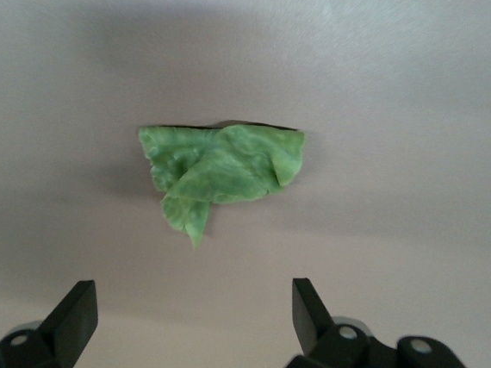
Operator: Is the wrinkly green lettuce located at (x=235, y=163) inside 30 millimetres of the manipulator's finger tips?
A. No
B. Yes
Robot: A
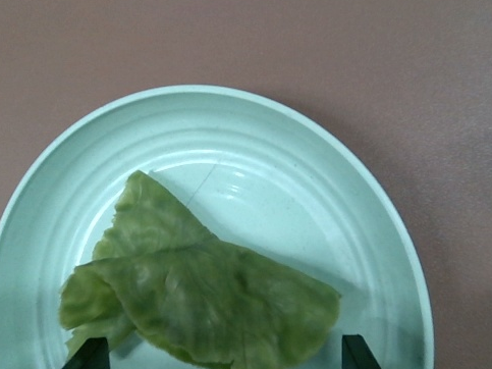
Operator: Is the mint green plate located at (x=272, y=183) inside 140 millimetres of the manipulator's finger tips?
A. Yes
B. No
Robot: A
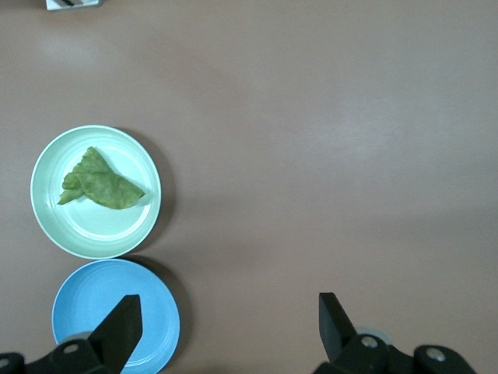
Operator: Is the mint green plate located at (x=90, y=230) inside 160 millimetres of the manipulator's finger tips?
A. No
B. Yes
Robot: A
